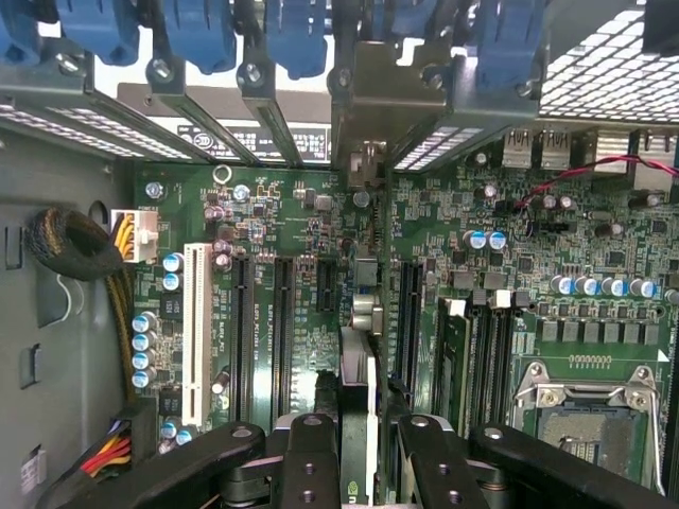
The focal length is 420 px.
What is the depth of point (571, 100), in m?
0.145
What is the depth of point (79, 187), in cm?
16.9
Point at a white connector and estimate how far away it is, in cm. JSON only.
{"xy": [196, 354], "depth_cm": 19.7}
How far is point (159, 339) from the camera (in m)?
0.204
